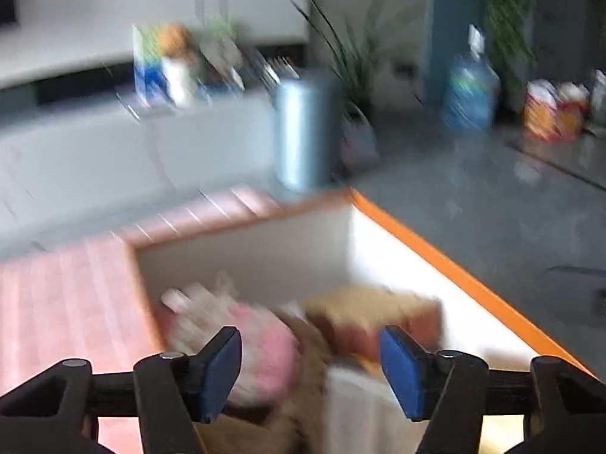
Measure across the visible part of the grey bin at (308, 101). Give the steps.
Physical size ≈ 23.8 cm
Opposite edges: (276, 131), (341, 129)
Size in pixels = sqrt((341 - 276)^2 + (131 - 129)^2) = 65 px
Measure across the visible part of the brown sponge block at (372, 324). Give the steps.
Physical size ≈ 10.1 cm
Opposite edges: (313, 324), (441, 324)
Size in pixels = 441 - 313 = 128 px
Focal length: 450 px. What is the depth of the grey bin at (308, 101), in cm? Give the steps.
Distance = focal length * physical size / size in pixels = 450 * 23.8 / 65 = 164.8 cm
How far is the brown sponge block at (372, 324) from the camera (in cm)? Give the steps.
Distance = focal length * physical size / size in pixels = 450 * 10.1 / 128 = 35.5 cm
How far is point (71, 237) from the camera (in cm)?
135.1
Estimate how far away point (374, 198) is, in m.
1.597
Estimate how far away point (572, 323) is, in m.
1.013
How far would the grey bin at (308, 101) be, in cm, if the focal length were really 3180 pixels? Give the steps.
Distance = focal length * physical size / size in pixels = 3180 * 23.8 / 65 = 1164.4 cm
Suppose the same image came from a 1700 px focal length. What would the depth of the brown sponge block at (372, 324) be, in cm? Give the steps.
Distance = focal length * physical size / size in pixels = 1700 * 10.1 / 128 = 134.1 cm
